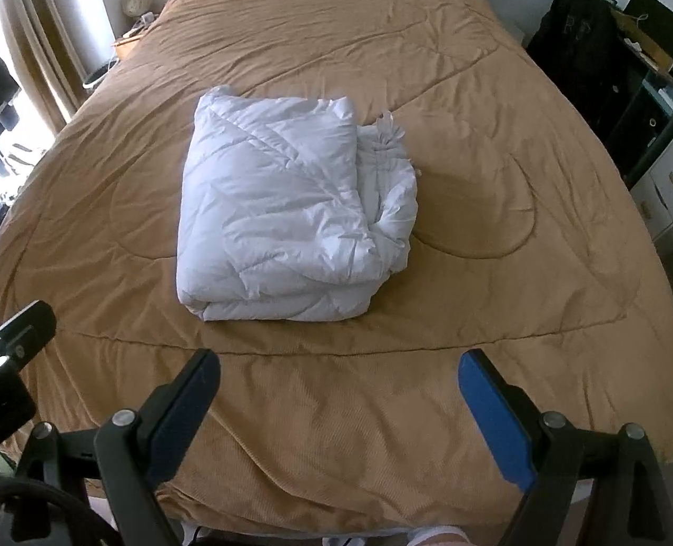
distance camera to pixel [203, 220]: 389 mm
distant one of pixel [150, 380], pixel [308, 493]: pixel [150, 380]
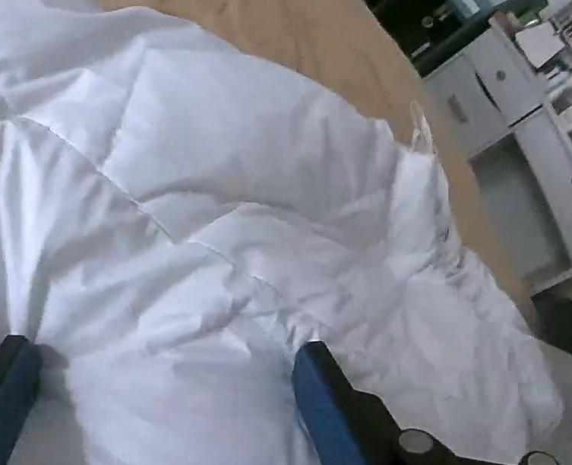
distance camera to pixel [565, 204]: 1379 mm
